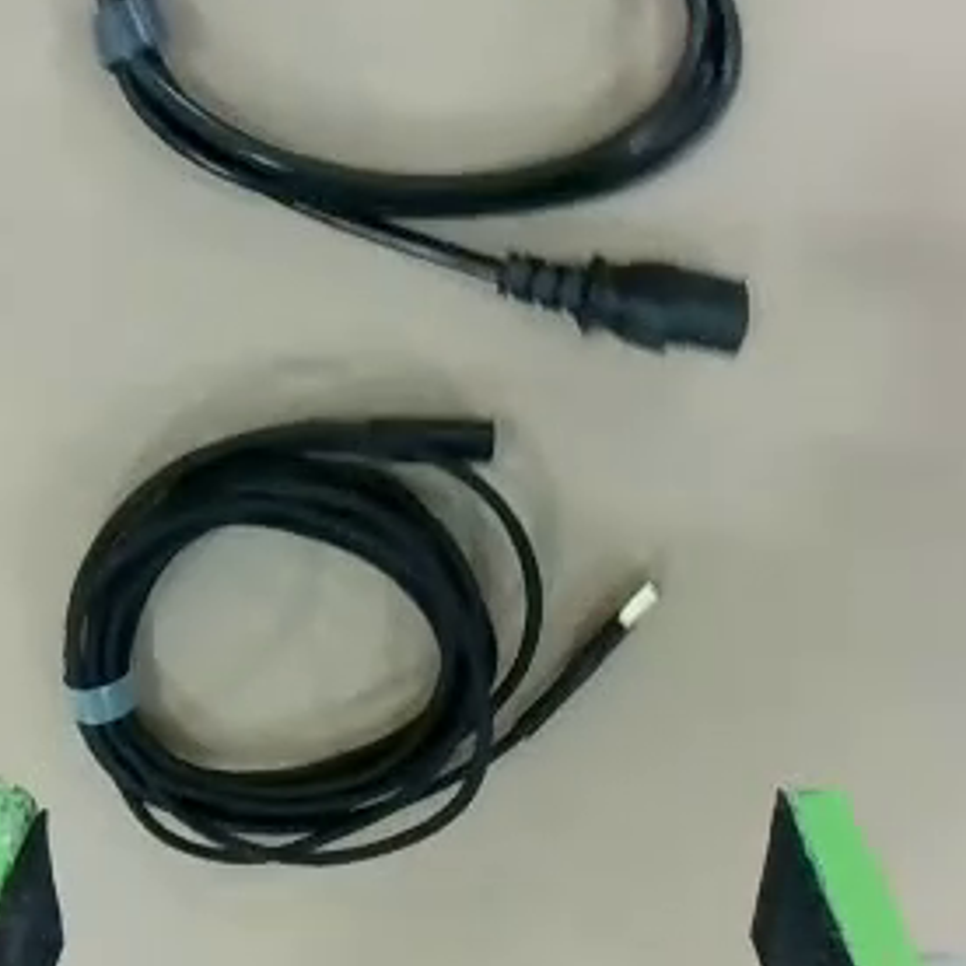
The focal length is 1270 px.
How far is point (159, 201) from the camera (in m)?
0.317
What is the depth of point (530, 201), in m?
0.307
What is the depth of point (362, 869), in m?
0.382
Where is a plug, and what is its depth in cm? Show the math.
Pixel: (656, 306)
Endpoints: (504, 295), (745, 312)
Span in the image = sqrt((745 - 504)^2 + (312 - 295)^2) = 242 px
Real span ≈ 6.1 cm
Depth = focal length * real span / span in the image = 1270 * 6.1 / 242 = 32.0 cm
